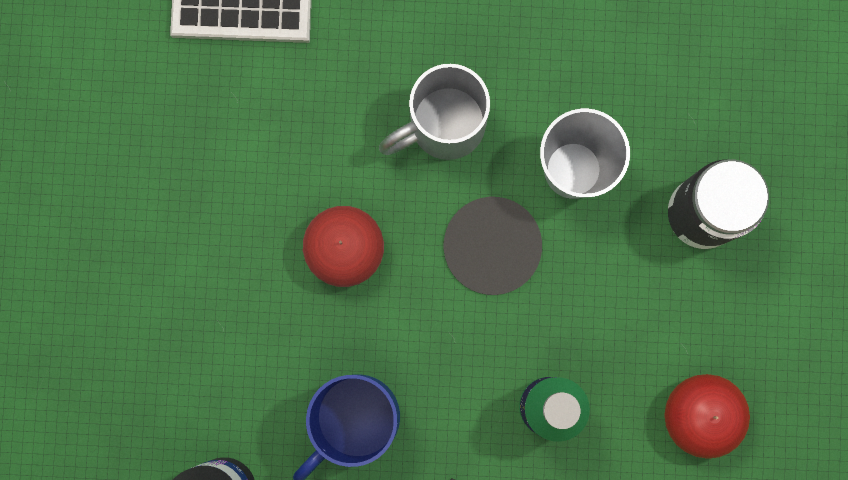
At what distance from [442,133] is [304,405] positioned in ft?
0.930

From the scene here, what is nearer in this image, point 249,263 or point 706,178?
point 706,178

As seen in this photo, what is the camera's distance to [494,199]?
1341 millimetres

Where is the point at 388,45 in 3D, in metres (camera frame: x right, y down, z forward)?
(-0.034, -0.184, 1.358)

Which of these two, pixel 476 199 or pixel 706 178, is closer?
pixel 706 178

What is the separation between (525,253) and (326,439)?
251mm

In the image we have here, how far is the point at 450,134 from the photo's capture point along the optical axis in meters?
1.346

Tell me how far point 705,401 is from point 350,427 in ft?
1.055

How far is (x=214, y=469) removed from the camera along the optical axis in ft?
3.916

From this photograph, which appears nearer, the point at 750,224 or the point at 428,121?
the point at 750,224

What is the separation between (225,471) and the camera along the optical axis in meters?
1.214

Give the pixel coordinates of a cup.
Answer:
[584, 154]

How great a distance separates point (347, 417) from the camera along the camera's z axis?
4.341 feet

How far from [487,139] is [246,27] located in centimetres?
24.9

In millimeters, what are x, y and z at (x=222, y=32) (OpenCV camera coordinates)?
(-189, -194, 1346)

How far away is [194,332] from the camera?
133.5 cm

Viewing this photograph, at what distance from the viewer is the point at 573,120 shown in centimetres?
126.6

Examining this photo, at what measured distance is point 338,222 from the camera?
4.196 ft
